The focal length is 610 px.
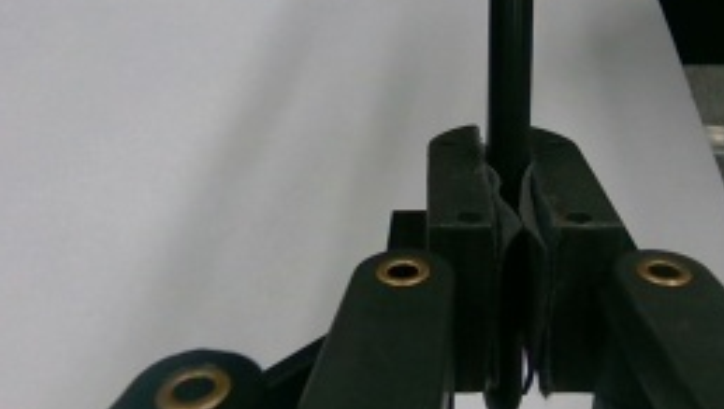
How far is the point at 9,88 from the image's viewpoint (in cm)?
33.1

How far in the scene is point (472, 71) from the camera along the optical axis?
32.4cm

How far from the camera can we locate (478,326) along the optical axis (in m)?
0.084

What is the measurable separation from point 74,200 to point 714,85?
1.430 m

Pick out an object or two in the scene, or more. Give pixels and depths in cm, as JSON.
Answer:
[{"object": "stem", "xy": [509, 37], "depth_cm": 9.4}]

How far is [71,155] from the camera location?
11.43 inches

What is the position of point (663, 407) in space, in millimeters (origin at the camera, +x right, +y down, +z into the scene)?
(31, 21, 59)

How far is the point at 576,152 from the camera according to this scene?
10.1 cm

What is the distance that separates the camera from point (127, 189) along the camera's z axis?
0.272 meters

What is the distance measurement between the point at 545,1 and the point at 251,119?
0.676 feet

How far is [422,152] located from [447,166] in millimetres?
180

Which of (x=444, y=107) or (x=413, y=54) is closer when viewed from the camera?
(x=444, y=107)

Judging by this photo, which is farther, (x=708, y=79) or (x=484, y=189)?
(x=708, y=79)

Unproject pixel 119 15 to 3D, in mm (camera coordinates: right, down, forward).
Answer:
(-140, -112, 382)

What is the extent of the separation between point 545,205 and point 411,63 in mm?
260

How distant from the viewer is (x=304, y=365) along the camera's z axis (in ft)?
0.250

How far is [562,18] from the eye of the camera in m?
0.362

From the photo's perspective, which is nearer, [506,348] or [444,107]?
[506,348]
